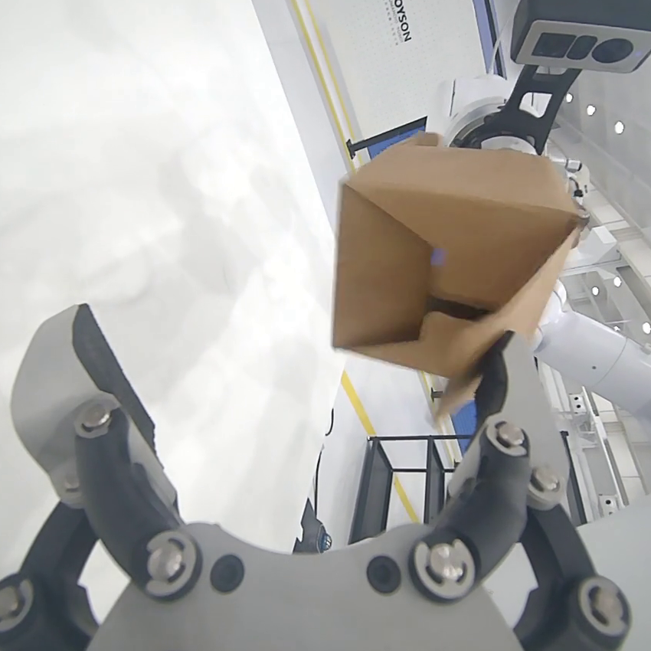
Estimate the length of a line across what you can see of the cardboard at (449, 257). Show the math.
Physical size: about 7.6 cm
Edges: (338, 235), (556, 279)
Apparent size = sqrt((556 - 338)^2 + (279 - 235)^2) = 222 px
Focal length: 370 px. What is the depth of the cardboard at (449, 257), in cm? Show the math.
Depth = focal length * physical size / apparent size = 370 * 7.6 / 222 = 12.7 cm
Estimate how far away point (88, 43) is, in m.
0.264
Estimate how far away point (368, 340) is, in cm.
16.6
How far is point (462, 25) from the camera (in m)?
2.261
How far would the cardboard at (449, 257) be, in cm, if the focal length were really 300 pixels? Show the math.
Depth = focal length * physical size / apparent size = 300 * 7.6 / 222 = 10.3 cm
